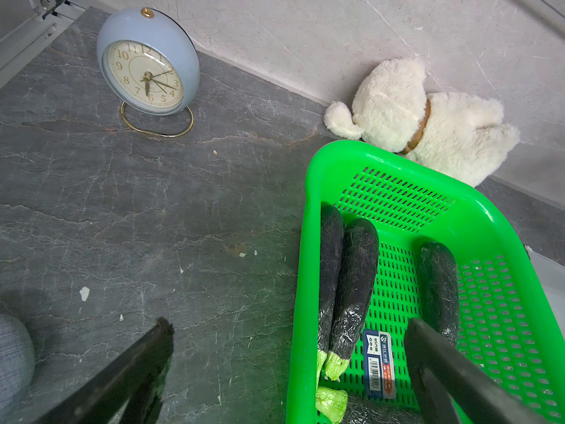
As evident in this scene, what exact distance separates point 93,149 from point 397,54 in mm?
422

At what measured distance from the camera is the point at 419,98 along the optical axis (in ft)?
1.09

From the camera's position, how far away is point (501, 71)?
353 millimetres

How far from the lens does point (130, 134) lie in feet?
0.86

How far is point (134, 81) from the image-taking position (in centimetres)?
23.5

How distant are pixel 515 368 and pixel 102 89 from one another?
515mm

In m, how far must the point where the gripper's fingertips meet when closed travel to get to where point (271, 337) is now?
0.15

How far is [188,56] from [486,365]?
42.6cm

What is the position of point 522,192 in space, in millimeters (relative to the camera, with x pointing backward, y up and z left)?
(-553, 45, -580)

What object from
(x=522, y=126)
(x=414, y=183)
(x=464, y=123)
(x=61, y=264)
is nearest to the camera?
(x=61, y=264)

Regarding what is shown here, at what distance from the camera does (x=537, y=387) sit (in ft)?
0.70

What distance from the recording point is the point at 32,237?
200 mm

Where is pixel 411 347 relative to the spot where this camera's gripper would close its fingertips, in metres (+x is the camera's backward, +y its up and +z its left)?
(0.008, -0.001, -0.046)

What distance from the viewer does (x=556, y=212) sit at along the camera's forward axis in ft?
1.78

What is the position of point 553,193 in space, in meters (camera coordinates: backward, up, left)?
(-0.561, 0.042, -0.668)

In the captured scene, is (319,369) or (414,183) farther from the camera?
(414,183)

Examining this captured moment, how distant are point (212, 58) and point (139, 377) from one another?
15.24 inches

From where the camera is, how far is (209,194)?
0.27 meters

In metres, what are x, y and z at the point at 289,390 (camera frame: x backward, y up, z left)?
(-0.136, -0.093, -0.004)

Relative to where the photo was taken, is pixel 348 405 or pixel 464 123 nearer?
pixel 348 405

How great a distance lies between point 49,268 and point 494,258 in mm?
436

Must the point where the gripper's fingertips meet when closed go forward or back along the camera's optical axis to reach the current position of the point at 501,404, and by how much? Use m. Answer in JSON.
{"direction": "back", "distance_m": 0.044}

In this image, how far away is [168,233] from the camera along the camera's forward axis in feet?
0.77

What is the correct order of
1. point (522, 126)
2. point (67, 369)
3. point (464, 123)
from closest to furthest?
point (67, 369), point (464, 123), point (522, 126)

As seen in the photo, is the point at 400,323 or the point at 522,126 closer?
the point at 400,323

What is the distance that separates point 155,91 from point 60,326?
208 mm

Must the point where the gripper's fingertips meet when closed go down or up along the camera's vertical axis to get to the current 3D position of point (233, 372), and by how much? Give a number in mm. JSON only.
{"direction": "down", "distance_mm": 81}
